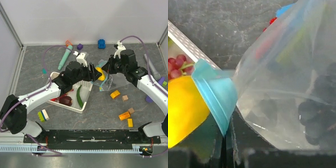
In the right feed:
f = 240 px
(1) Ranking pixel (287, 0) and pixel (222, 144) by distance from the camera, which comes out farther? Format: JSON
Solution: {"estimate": "pixel (287, 0)"}
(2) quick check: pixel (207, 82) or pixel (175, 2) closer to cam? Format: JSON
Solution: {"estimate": "pixel (207, 82)"}
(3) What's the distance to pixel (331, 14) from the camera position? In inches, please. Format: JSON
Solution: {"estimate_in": 13.1}
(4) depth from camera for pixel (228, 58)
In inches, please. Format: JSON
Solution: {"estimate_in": 15.8}
